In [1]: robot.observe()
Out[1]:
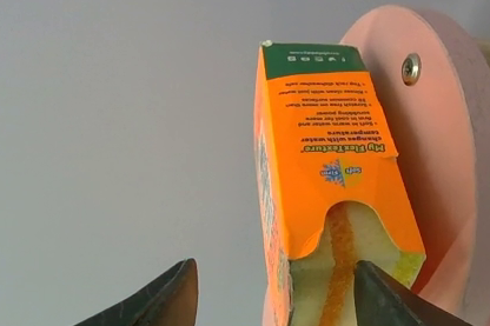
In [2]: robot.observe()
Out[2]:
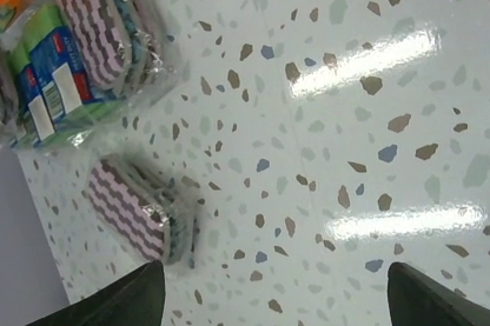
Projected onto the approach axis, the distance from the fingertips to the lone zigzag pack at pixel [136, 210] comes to 25.6 cm.
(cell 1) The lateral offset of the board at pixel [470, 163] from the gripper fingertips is 6.5 cm to the right.
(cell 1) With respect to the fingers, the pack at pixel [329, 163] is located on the right.
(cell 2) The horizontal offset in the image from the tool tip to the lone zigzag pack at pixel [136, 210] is 15.9 cm to the left.
